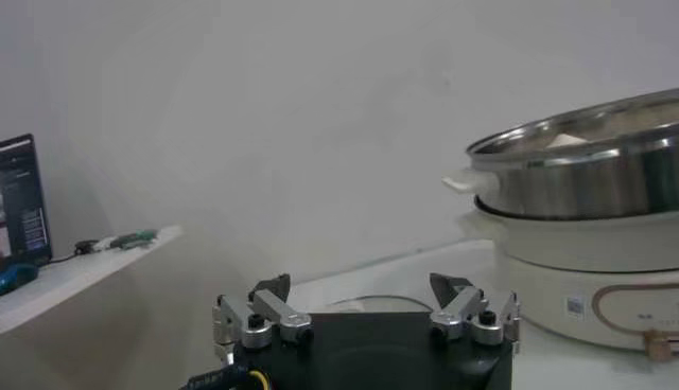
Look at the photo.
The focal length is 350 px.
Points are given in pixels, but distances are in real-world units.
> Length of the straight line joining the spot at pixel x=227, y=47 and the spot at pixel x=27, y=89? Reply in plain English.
From the spot at pixel x=227, y=47 to the spot at pixel x=27, y=89 it is 0.435 m.
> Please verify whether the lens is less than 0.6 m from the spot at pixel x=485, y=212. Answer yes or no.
yes
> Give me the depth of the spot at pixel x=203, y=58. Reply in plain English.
The camera is separated from the spot at pixel x=203, y=58 by 0.689 m.
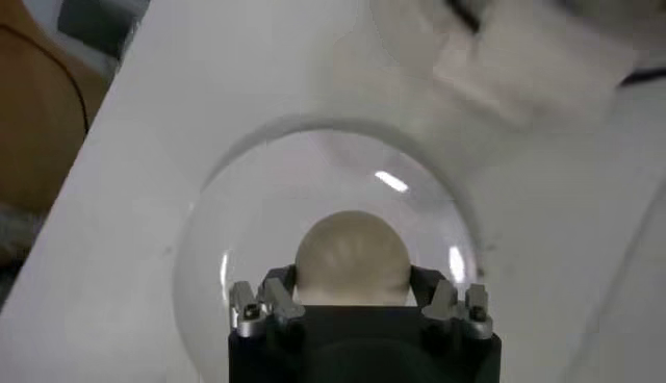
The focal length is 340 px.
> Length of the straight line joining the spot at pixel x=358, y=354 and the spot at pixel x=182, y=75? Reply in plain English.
From the spot at pixel x=358, y=354 to the spot at pixel x=182, y=75 it is 0.348 m.
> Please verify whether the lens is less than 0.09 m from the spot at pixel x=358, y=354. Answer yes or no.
no
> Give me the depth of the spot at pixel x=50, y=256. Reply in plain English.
The camera is separated from the spot at pixel x=50, y=256 by 0.369 m.
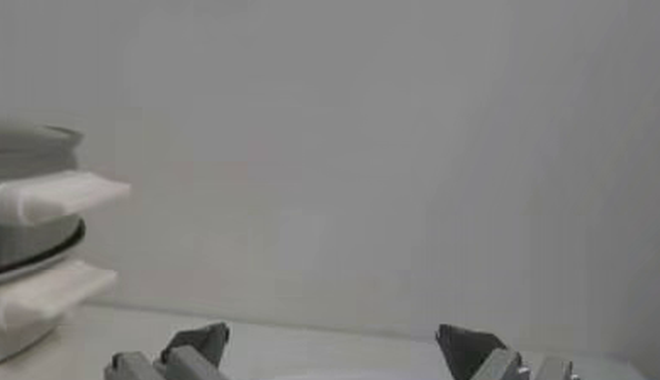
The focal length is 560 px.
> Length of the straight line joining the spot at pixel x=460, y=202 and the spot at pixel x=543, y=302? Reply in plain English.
From the spot at pixel x=460, y=202 to the spot at pixel x=543, y=302 it is 0.144 m.
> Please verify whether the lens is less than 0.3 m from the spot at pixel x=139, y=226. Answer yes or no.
no
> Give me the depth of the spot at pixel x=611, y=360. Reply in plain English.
The camera is separated from the spot at pixel x=611, y=360 by 0.608 m.
